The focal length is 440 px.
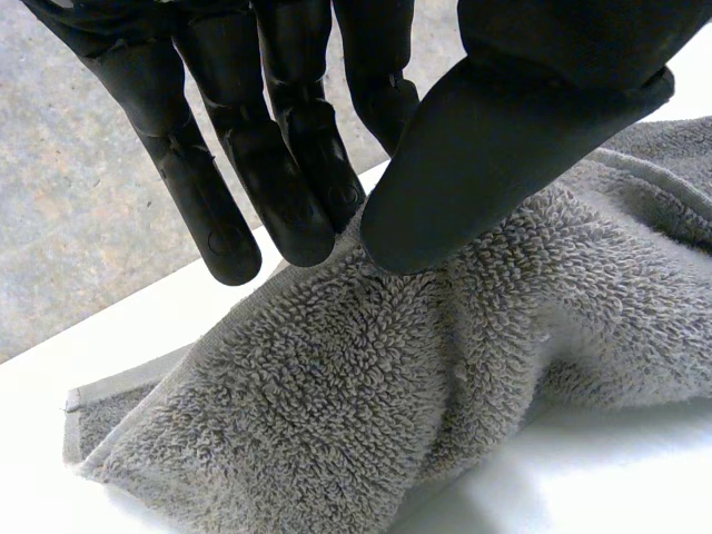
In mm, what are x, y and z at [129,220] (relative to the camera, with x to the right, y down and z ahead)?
(-309, -68, 589)

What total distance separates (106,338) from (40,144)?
25.5 cm

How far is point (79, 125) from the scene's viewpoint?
0.540 m

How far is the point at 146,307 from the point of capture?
55.0cm

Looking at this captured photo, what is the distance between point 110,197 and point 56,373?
234 millimetres

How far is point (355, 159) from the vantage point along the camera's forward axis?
27.27 inches

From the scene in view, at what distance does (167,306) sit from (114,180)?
0.627ft

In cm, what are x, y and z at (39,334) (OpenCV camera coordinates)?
(-42.7, 8.6, 58.2)

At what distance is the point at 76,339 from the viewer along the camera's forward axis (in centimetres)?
54.0

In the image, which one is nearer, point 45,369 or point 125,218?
point 45,369

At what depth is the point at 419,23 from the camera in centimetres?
67.7

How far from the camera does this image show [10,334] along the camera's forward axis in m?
0.570

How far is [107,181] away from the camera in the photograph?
56.8 cm

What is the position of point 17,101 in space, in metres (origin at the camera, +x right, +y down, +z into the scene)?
(-0.401, -0.200, 0.511)

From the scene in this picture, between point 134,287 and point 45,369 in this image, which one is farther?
point 134,287

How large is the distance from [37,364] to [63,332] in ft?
0.253

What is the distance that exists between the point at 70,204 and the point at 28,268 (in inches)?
3.93

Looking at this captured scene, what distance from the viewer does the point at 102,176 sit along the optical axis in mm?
564

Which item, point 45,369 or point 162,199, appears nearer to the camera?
point 45,369

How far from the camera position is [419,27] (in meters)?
0.678

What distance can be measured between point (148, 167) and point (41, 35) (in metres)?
0.179
